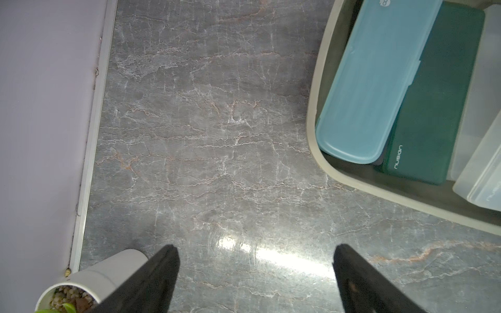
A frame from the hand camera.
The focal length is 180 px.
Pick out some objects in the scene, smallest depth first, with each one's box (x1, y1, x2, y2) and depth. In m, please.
light blue plastic case: [316, 0, 442, 164]; 0.191 m
dark green case: [376, 2, 485, 185]; 0.206 m
white plant pot: [35, 249, 147, 311]; 0.207 m

